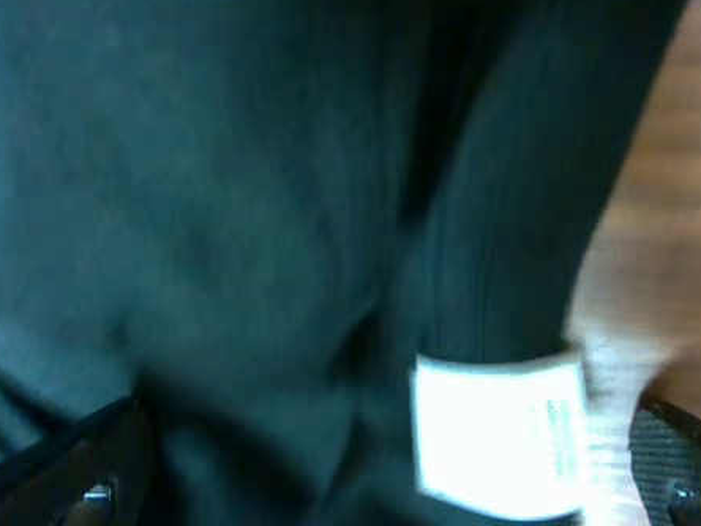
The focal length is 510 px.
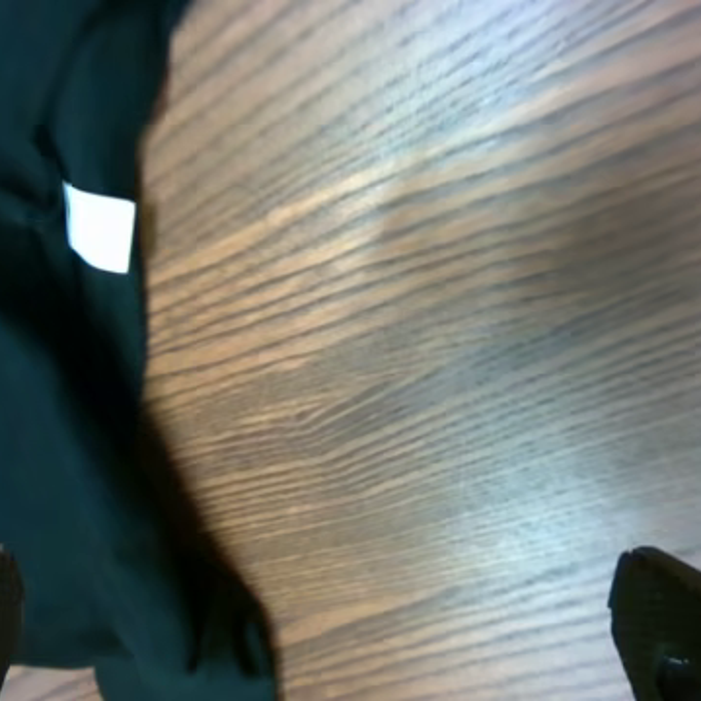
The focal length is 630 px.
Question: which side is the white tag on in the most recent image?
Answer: left

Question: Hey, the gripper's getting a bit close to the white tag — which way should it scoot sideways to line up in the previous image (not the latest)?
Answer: right

